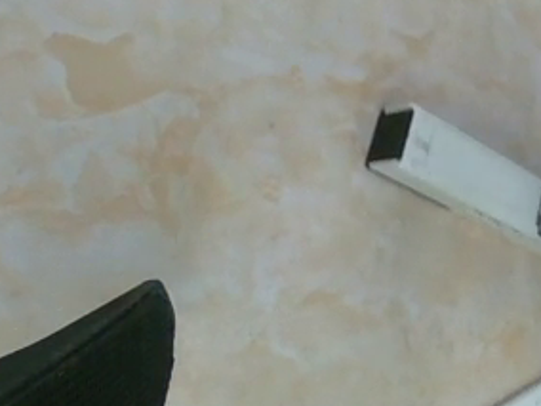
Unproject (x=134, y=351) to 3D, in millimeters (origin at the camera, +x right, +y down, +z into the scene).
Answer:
(-19, 22, 128)

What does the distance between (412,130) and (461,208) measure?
0.052 meters

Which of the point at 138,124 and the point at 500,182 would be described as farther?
the point at 500,182

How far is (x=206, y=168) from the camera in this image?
32.4cm

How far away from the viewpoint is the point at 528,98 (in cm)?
41.6

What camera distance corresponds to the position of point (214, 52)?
32.8 cm

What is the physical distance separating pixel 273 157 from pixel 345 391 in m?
0.104

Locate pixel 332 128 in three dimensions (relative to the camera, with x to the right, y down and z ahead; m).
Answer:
(0.028, -0.032, 0.354)

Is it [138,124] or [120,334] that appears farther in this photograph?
[138,124]

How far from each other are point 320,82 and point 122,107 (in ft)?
0.284

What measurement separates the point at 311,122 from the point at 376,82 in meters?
0.040

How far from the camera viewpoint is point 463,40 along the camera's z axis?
39.5 cm

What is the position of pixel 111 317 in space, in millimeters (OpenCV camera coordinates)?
(-23, 17, 128)

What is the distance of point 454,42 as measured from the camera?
15.43 inches

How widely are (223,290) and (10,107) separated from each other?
0.328 ft

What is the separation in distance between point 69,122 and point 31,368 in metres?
0.202

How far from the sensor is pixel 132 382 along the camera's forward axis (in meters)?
0.129

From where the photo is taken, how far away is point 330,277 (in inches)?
13.77

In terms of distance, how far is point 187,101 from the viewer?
0.322 meters

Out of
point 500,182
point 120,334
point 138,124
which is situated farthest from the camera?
point 500,182

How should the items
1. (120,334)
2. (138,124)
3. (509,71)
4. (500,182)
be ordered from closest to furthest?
(120,334)
(138,124)
(500,182)
(509,71)

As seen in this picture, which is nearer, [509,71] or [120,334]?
[120,334]

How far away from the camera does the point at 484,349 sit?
0.392m
